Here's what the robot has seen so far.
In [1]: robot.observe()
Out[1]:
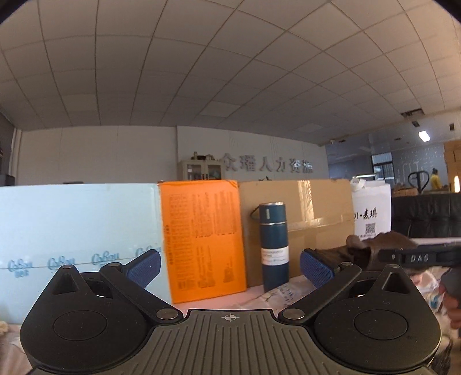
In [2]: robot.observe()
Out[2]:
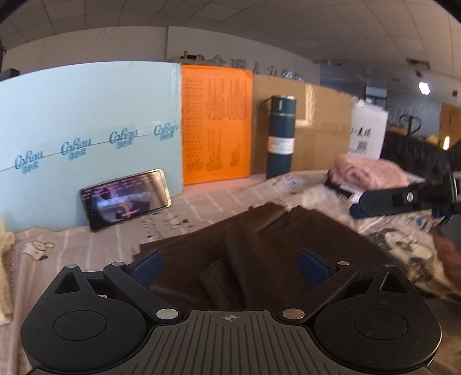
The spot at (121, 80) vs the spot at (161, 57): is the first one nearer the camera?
yes

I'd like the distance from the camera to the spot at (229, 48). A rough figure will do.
3.6 m

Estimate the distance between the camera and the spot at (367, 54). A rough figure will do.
3.2 m

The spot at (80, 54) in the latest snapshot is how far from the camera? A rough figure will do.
2.4 m

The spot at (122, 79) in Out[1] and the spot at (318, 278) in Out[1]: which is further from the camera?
the spot at (122, 79) in Out[1]

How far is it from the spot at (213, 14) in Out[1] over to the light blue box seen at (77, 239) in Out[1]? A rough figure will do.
2.1 m

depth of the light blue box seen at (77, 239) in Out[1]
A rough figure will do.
0.3 m

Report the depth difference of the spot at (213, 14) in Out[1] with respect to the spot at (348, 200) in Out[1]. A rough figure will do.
0.8 m

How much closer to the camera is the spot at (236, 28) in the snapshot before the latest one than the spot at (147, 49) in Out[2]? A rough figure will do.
1.4 m

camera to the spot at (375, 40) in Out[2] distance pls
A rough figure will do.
2.5 m

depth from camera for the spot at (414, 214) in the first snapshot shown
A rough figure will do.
1.2 m

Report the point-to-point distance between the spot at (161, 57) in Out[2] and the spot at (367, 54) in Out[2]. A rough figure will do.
4.2 m

